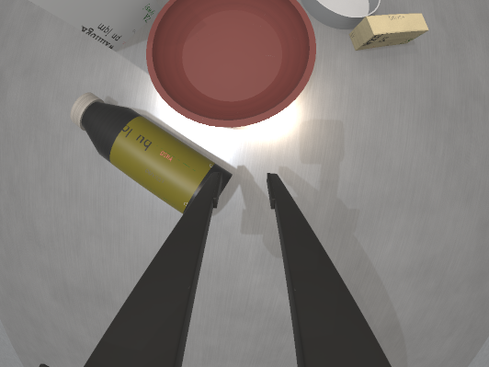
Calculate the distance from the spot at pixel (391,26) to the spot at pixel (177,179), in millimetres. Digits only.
195
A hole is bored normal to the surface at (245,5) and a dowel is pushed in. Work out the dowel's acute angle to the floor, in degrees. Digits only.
48
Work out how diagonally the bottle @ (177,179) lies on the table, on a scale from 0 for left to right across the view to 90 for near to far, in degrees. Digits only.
33
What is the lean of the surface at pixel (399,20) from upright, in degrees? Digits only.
90
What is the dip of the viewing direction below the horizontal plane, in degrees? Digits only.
80
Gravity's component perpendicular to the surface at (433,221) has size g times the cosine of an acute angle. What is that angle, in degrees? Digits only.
0
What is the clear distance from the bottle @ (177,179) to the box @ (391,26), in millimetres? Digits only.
149
